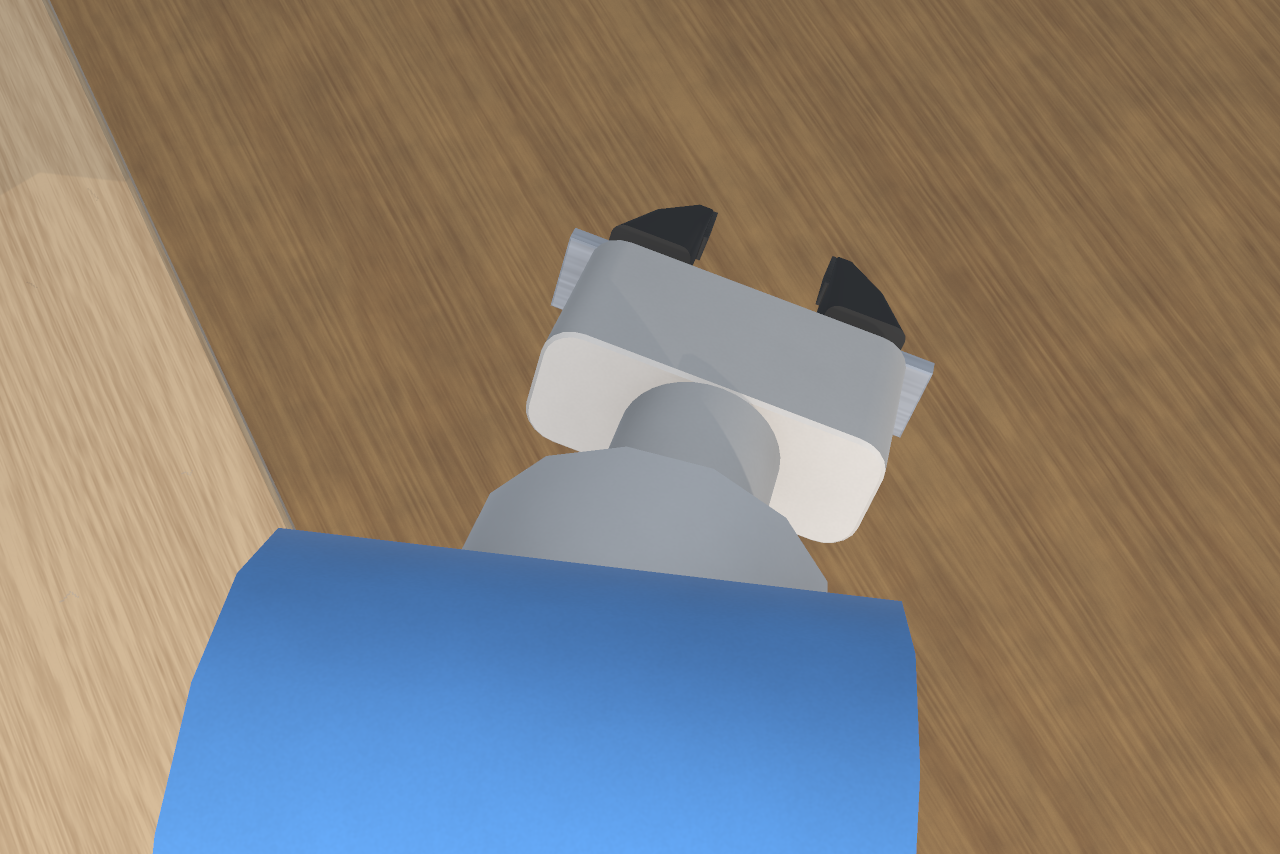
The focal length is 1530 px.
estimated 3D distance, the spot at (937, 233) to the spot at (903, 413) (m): 1.1
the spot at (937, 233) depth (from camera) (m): 1.5
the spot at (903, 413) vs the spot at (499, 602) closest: spot at (499, 602)
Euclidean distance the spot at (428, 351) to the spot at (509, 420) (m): 0.1
